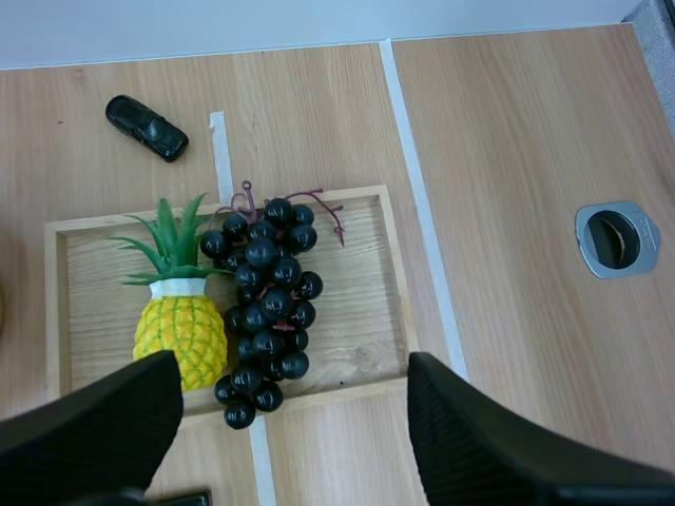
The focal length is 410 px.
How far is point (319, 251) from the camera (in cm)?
33.4
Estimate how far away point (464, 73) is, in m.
0.394
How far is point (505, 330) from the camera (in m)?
0.345
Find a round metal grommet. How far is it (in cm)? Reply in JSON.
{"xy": [619, 238], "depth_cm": 37.4}
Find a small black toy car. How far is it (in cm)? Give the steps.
Pixel: (148, 129)
Endpoints: (109, 103), (184, 152)
Size in the image = √((184 - 109)² + (152 - 103)²) = 90 px
Actual size ≈ 7.0 cm
Distance = focal length × actual size / size in the image = 410 × 7.0 / 90 = 31.9 cm
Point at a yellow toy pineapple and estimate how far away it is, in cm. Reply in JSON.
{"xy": [180, 320], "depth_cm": 25.7}
